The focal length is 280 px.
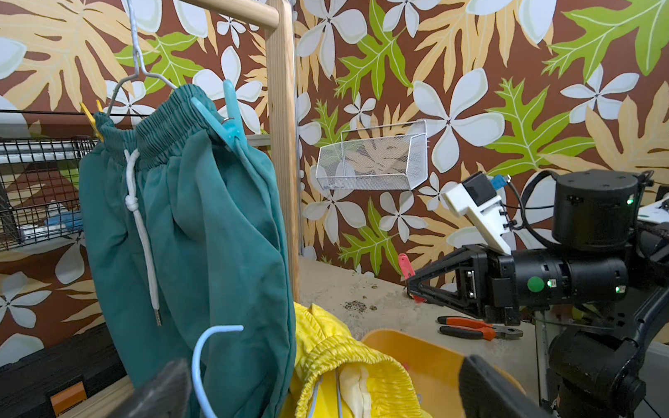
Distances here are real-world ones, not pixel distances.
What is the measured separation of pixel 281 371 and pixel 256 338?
0.04m

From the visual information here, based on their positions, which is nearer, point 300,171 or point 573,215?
point 573,215

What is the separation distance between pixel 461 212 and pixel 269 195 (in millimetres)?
216

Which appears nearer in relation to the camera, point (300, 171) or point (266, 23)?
point (266, 23)

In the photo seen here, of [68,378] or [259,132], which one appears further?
[259,132]

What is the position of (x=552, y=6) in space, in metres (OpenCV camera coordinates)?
(0.414, -0.360, 0.549)

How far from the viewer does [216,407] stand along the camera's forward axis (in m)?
0.25

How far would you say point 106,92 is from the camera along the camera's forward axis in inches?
20.36

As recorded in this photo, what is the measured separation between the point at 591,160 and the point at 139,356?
834 mm

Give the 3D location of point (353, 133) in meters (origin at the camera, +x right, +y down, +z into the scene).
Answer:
(0.054, -0.211, 0.843)

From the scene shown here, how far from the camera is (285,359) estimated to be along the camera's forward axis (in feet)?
0.78

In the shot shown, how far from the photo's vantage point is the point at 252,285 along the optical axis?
0.663 feet

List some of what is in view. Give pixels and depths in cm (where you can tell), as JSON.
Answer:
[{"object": "light blue clothespin", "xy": [232, 127], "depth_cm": 20.7}, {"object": "wire hanger", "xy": [138, 60]}]

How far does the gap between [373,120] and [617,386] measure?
67.3cm

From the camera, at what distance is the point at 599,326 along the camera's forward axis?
0.36 m

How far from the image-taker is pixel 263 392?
0.28 m

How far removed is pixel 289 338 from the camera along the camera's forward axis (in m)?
0.23

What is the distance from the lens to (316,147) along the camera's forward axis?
932mm
